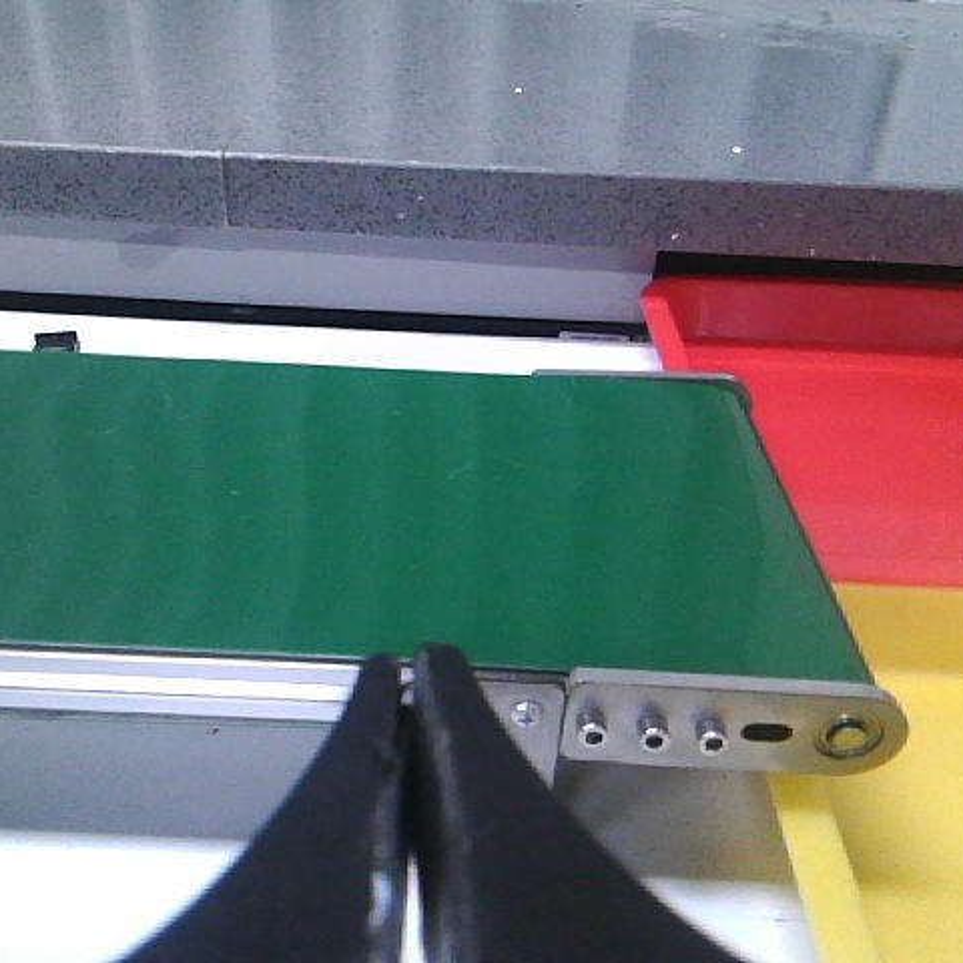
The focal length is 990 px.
**Keeping the camera still, which direction would the yellow plastic tray at (923, 857) have to move to be centred left-to-right in the image? Answer left or right.**
left

**Taking the glossy green conveyor belt at (67, 500) as the fixed target, in which direction, right or left, must the yellow plastic tray at (923, 857) travel within the frame?**
left

**To get the yellow plastic tray at (923, 857) onto the glossy green conveyor belt at (67, 500), is the required image direction down or up?**
up

**Is a 70 millimeters forward movement of the gripper going to undershoot the glossy green conveyor belt at (67, 500) with the fingertips? (yes/no)**
yes

